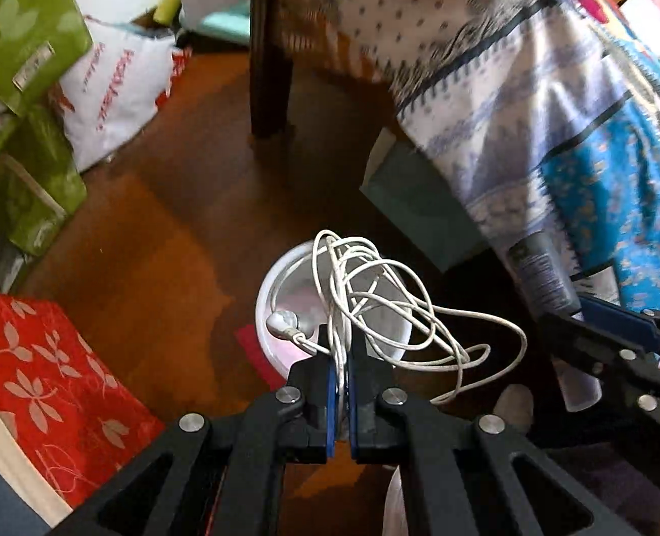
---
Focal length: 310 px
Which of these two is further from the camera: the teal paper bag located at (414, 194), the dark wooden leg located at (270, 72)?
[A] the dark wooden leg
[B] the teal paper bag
[B]

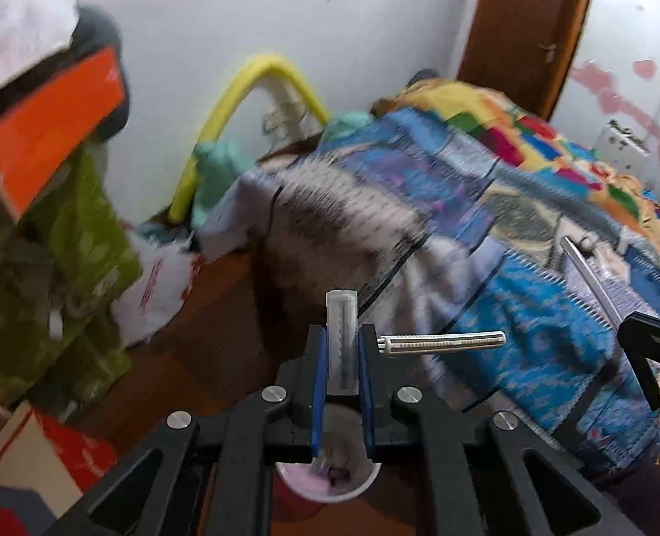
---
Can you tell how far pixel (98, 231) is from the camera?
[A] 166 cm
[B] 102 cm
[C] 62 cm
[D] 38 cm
[D]

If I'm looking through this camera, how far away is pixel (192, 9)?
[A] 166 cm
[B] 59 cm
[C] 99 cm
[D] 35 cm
[B]

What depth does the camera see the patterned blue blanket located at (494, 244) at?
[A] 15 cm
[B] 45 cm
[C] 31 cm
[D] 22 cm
[B]

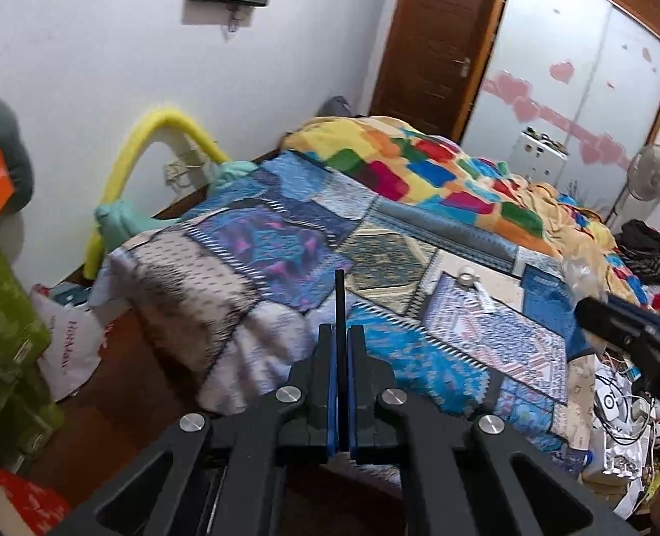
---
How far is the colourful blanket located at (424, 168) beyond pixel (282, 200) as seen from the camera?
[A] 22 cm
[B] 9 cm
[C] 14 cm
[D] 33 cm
[A]

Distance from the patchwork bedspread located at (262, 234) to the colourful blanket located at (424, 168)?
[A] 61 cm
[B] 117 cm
[A]

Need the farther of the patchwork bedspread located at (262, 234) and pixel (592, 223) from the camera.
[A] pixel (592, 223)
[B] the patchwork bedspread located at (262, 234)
[A]

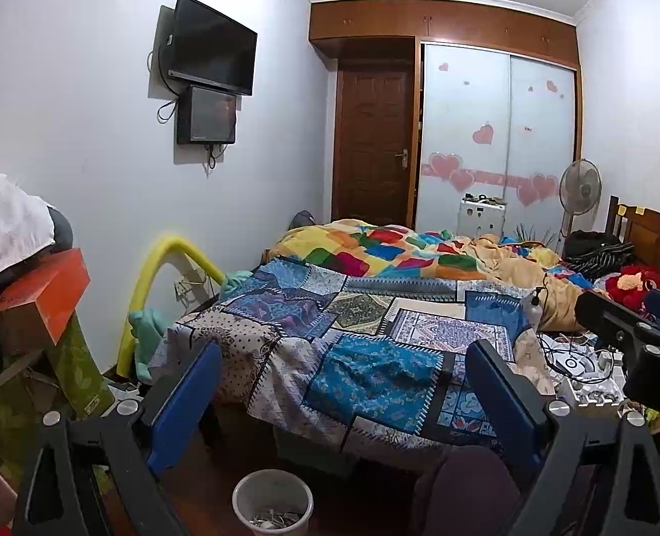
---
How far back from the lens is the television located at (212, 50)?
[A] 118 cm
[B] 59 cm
[A]

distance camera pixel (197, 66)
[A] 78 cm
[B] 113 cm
[B]

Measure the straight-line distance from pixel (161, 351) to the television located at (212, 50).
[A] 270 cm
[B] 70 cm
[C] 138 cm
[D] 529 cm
[C]

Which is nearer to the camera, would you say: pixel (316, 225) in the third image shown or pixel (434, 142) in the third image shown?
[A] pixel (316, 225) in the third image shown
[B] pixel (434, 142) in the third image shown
[A]

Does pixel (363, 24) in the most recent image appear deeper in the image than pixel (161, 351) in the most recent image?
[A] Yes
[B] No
[A]

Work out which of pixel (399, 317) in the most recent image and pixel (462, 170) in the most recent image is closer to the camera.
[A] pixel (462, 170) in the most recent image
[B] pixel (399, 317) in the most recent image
[B]

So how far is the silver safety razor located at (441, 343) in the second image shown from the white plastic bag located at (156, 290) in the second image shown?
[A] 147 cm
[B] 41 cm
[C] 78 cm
[C]

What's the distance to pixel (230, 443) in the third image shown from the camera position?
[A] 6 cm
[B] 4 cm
[A]

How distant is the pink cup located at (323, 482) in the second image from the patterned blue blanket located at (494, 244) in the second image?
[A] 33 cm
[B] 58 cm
[B]

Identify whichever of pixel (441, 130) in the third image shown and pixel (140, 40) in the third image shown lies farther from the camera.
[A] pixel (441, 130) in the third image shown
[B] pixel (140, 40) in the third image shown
[A]

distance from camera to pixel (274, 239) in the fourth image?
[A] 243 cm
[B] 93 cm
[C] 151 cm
[A]

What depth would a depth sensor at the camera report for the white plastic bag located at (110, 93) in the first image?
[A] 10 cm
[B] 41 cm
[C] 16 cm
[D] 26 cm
[B]

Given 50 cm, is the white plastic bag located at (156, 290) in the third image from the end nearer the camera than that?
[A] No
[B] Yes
[A]

